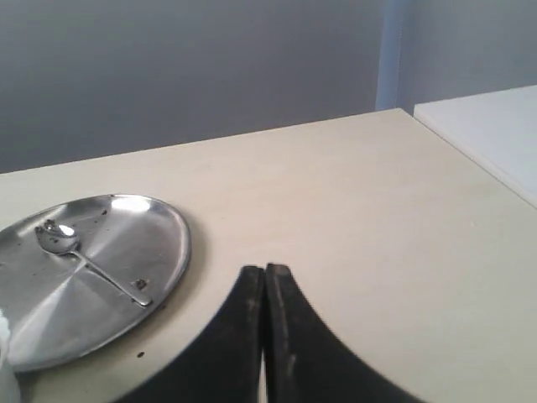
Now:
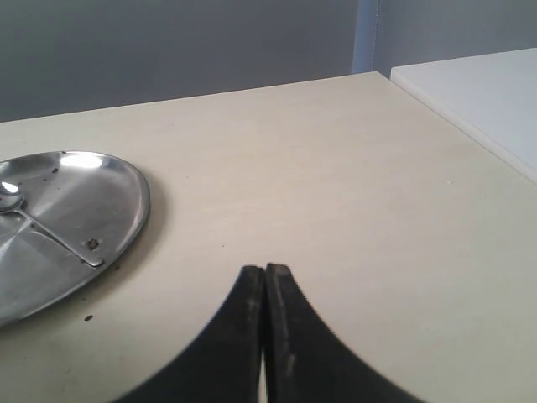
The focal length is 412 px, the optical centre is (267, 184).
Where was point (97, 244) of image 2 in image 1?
[145, 284]
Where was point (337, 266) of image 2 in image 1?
[366, 307]
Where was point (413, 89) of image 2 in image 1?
[436, 126]
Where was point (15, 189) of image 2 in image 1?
[71, 232]
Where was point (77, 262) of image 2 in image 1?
[128, 301]
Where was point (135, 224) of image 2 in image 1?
[179, 265]
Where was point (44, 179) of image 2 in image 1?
[95, 221]
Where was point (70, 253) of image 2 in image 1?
[122, 292]
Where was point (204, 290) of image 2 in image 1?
hidden
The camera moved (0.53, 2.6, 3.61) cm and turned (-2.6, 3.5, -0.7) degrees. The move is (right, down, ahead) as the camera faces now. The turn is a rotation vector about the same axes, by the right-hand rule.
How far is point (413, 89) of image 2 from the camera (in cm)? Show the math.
Match in image 1: (436, 126)
Lens distortion: small
Without the rotation = (436, 126) rotated by (2.6, -3.5, 0.7) degrees = (409, 110)
Shift in y = 110 − 89 = 21 px
Pixels from centre = 110 − 184 = -74 px
Depth = (focal length × move down − pixels from centre × move ahead) ÷ shift = (412 × 2.6 − (-74) × 3.61) ÷ 21 = (1071.2 − (-267.14)) ÷ 21 = 1338.34 ÷ 21 = 63.7 cm
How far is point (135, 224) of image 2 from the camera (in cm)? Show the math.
Match in image 1: (179, 265)
Lens distortion: small
Without the rotation = (179, 265) rotated by (2.6, -3.5, 0.7) degrees = (152, 246)
Shift in y = 246 − 224 = 22 px
Pixels from centre = 246 − 184 = 62 px
Depth = (focal length × move down − pixels from centre × move ahead) ÷ shift = (412 × 2.6 − 62 × 3.61) ÷ 22 = (1071.2 − 223.82) ÷ 22 = 847.38 ÷ 22 = 38.5 cm
